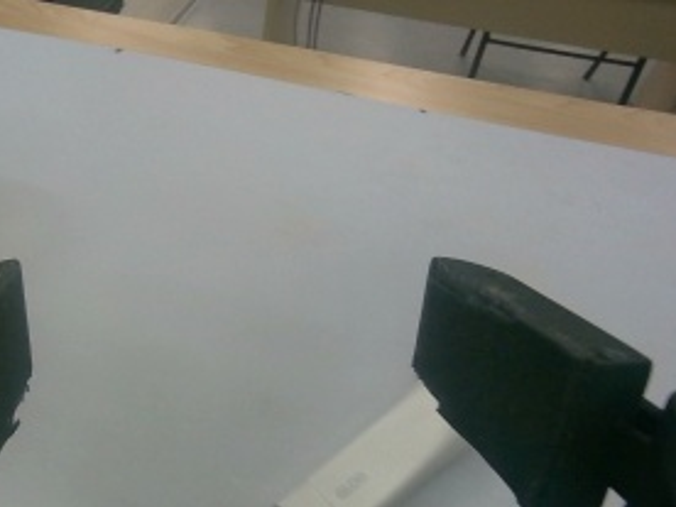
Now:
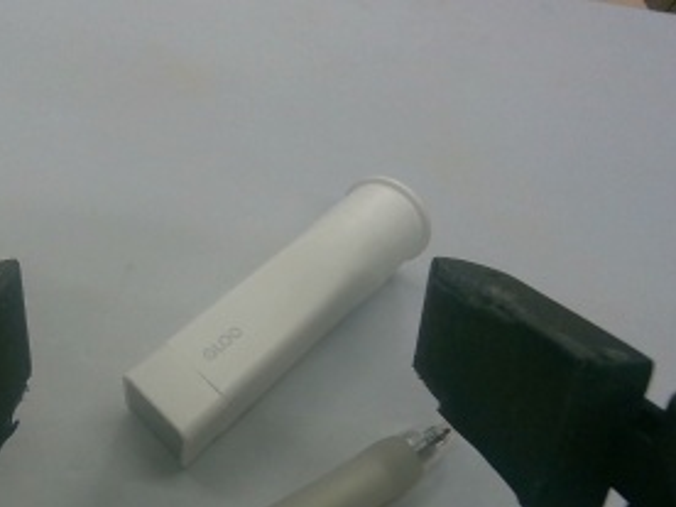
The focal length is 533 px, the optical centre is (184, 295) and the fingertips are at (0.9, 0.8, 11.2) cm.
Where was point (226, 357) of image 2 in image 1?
[354, 497]
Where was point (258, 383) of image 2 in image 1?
out of view
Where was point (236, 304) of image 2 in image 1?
[360, 453]
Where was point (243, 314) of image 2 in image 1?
[367, 461]
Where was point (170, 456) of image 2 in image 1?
out of view
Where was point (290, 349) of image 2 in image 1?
[404, 492]
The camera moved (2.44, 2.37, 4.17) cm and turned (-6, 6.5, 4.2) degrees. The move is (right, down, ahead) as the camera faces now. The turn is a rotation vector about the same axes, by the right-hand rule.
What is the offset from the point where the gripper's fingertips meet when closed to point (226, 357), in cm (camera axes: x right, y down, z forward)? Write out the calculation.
Same point in image 1: (354, 497)
Lens distortion: small
With the camera's turn undone = (354, 497) rotated by (6, -6.5, -4.2) degrees = (297, 421)
Parallax in x = 297 - 226 = 71 px
Pixels from centre = 297 - 184 = 113 px
Depth = (focal length · move right - pixels from centre · move ahead) / parallax = (533 · 2.44 - 113 · 4.17) / 71 = (1300.52 - 471.21) / 71 = 829.31 / 71 = 11.7 cm
Right of the camera = (x - centre x) · depth / focal length = (226 - 184) · 11.7 / 533 = 0.9 cm
Down from the camera = (y - centre y) · depth / focal length = (357 - 295) · 11.7 / 533 = 1.4 cm
From the fingertips = (right, down, depth) - fingertips = (0.9, 1.4, 11.7) - (0.9, 0.8, 11.2) = (0.0, 0.6, 0.5) cm
Would closing now pinch that exact spot? yes
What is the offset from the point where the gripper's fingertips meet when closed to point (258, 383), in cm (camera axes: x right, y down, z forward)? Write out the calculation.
Same point in image 1: out of view, so can't triangulate
Depth by eye ≈ 11.8 cm
Right of the camera = (x - centre x) · depth / focal length = (258 - 184) · 11.8 / 533 = 1.6 cm
Down from the camera = (y - centre y) · depth / focal length = (383 - 295) · 11.8 / 533 = 1.9 cm
From the fingertips = (right, down, depth) - fingertips = (1.6, 1.9, 11.8) - (0.9, 0.8, 11.2) = (0.7, 1.1, 0.6) cm
Would closing now pinch that exact spot? maybe
